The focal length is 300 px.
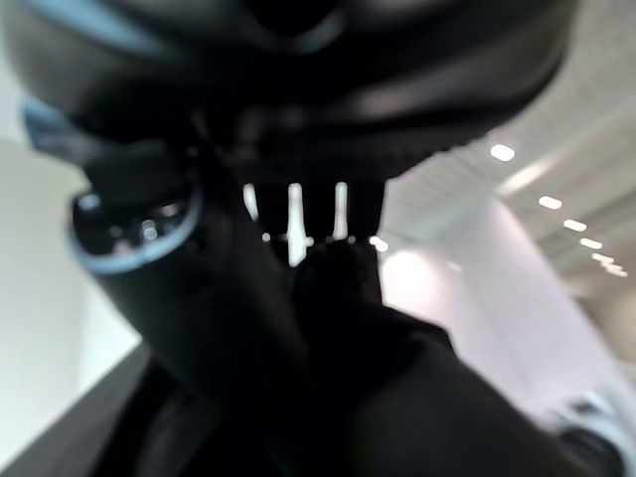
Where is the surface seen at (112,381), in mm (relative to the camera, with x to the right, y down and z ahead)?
(-55, 36, 80)

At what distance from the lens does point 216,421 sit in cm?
7.5

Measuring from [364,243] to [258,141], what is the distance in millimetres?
68

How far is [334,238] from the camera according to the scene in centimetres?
12.5

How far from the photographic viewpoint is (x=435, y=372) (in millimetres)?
69

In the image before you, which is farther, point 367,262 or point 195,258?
point 367,262

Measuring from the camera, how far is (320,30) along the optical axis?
51 millimetres

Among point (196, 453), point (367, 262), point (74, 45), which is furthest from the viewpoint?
point (367, 262)

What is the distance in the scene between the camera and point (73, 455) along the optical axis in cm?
7.4

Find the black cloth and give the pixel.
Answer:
(379, 397)

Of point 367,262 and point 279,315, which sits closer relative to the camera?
point 279,315

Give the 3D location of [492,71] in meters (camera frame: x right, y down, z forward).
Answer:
(0.032, -0.032, 0.055)

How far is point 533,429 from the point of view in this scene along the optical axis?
0.202ft

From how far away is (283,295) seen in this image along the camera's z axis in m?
0.072

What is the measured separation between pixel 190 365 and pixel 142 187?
0.129ft

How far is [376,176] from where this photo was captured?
0.256 ft

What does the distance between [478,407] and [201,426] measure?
0.211 feet

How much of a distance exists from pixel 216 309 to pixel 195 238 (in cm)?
1.6
